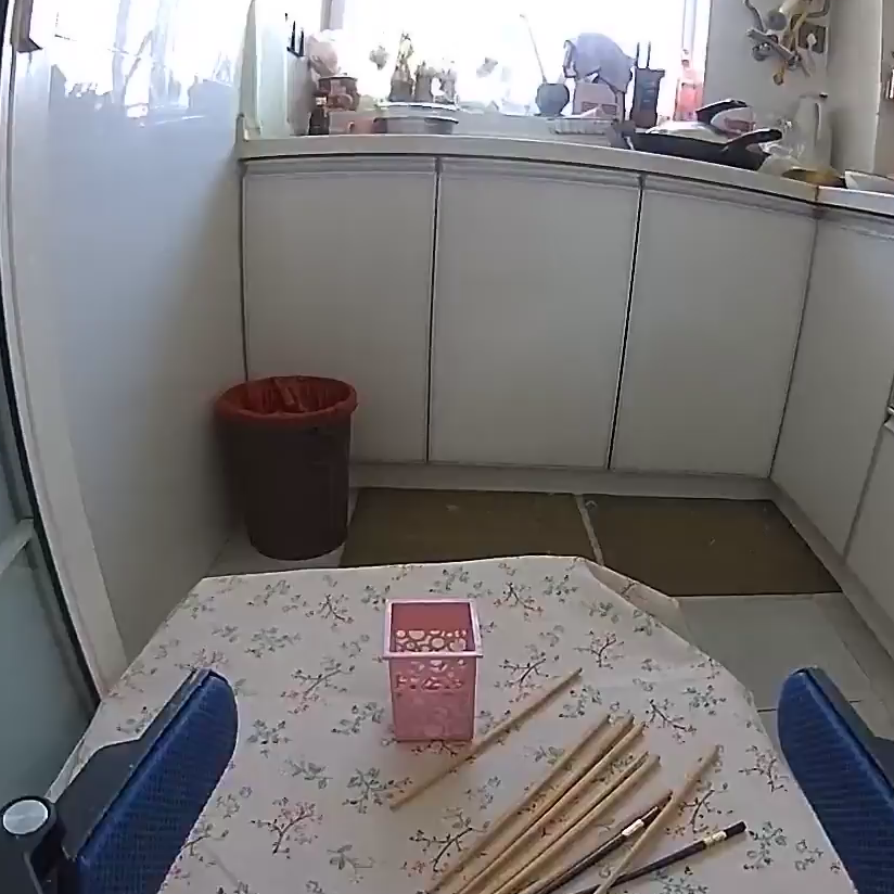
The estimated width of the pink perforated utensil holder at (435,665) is 69 mm.
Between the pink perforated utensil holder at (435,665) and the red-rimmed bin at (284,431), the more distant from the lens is the red-rimmed bin.
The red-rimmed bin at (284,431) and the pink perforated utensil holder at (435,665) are 730 mm apart.
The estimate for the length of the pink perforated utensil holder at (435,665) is 122 mm.
